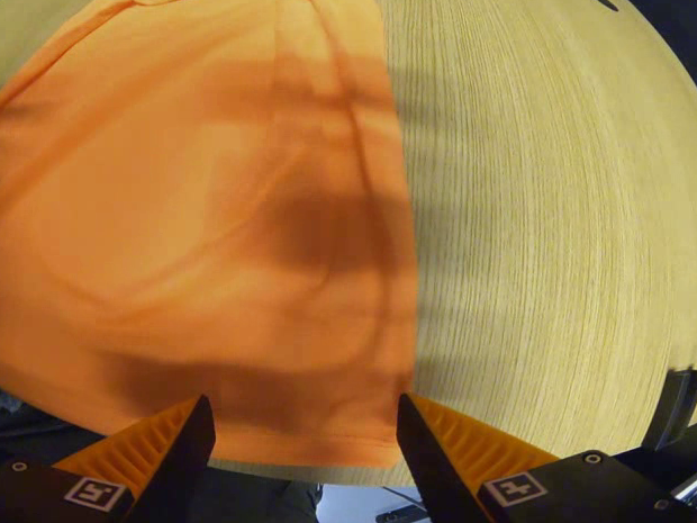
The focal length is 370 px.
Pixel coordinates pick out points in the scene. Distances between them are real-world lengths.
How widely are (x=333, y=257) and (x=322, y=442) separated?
0.310 ft

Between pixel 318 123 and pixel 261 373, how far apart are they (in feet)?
0.446

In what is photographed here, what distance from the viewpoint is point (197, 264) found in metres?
0.148

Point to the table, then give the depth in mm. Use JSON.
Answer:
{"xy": [575, 213], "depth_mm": 178}

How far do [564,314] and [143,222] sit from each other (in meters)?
0.219

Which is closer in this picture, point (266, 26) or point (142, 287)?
point (142, 287)

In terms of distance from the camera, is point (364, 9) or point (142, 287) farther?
point (364, 9)

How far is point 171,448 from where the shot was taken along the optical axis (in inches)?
3.74

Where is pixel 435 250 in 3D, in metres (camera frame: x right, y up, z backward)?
(0.041, 0.006, -0.164)

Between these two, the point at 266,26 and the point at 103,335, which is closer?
the point at 103,335

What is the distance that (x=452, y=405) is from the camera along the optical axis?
152 millimetres

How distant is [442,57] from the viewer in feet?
0.622

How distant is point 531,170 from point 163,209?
19.4cm

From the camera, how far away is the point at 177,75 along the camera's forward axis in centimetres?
16.3

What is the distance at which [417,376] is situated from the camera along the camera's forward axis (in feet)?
0.499

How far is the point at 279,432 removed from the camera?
0.140 metres

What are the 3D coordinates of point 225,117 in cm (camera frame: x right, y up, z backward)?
(-6.1, 8.4, -16.3)

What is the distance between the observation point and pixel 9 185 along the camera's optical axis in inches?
5.37
